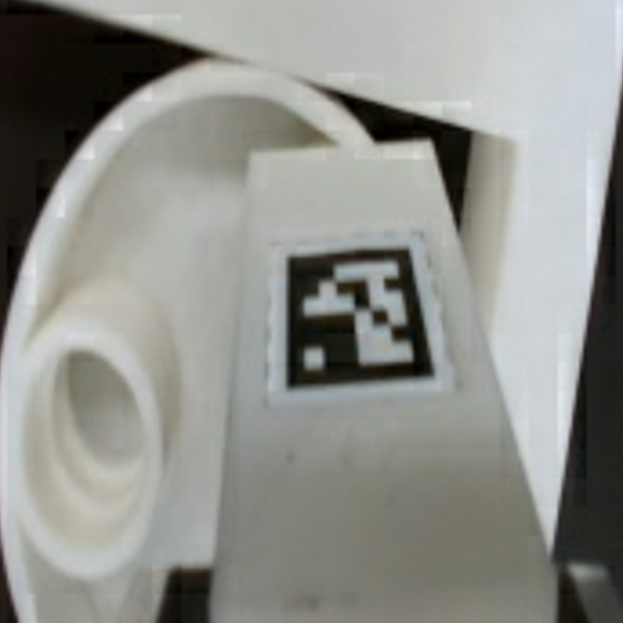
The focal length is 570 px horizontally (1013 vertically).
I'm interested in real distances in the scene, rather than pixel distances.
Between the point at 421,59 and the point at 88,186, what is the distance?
69 mm

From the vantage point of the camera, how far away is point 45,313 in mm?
123

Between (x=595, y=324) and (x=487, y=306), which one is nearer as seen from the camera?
(x=487, y=306)

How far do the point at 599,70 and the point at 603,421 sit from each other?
6.6 centimetres

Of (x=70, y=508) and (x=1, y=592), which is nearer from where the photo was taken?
(x=70, y=508)

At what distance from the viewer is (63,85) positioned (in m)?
0.14

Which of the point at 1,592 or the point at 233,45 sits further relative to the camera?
the point at 1,592

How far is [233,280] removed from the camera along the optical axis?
0.459ft

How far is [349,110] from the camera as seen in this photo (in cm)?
13.7

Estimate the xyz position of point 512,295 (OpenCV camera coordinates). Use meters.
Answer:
(0.043, -0.002, 0.120)

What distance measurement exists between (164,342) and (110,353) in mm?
14

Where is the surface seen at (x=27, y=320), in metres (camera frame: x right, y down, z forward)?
(-0.058, 0.001, 0.119)

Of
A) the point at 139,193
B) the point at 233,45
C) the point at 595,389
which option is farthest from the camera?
the point at 595,389

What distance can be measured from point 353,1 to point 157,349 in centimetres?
6.3

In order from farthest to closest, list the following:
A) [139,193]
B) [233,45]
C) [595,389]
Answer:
[595,389]
[139,193]
[233,45]

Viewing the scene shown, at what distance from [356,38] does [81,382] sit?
3.14 inches

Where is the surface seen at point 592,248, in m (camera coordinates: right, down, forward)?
(0.059, -0.008, 0.119)

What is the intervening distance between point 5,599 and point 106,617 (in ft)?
0.12

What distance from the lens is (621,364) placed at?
15.4cm

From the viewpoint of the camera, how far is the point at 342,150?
11.3cm

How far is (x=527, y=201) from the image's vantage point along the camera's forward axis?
0.383 ft

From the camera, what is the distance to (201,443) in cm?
14.6

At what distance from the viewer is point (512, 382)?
0.12 metres
